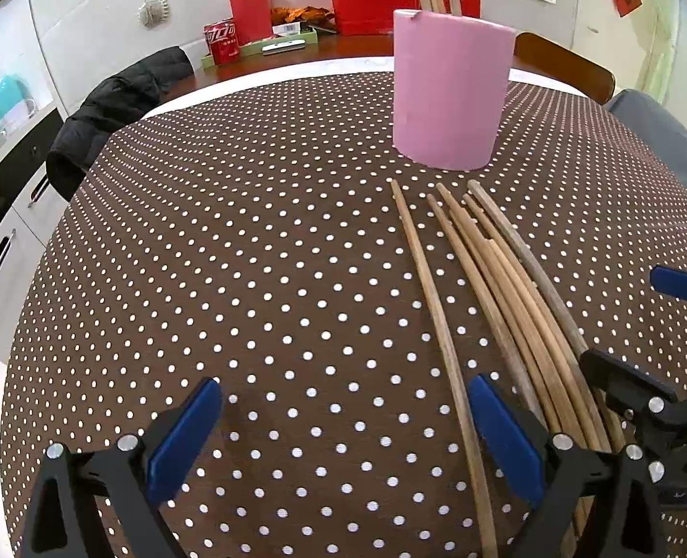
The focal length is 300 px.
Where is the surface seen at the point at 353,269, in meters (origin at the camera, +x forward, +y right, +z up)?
(0.150, 0.005, 0.005)

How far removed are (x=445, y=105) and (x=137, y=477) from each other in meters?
0.220

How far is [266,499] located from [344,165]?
200 millimetres

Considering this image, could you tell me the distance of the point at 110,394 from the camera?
115 mm

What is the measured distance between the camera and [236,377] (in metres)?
0.121

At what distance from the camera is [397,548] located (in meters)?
0.076

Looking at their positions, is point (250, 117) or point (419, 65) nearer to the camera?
point (419, 65)

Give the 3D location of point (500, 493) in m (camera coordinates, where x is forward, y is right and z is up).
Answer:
(0.083, 0.062, -0.083)

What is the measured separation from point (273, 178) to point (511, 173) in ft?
0.571

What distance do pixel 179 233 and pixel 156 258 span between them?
2.2 cm

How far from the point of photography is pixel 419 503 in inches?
3.39

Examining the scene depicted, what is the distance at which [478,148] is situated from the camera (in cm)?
17.9

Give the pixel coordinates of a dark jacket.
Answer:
[112,109]

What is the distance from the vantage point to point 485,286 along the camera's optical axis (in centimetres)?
13.5

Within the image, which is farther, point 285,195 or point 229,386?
point 285,195

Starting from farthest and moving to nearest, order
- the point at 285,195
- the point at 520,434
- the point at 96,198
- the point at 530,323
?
the point at 96,198
the point at 285,195
the point at 530,323
the point at 520,434

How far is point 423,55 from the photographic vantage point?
135mm

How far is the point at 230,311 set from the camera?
140 millimetres

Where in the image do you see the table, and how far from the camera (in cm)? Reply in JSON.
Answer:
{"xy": [244, 260], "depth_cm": 15.8}
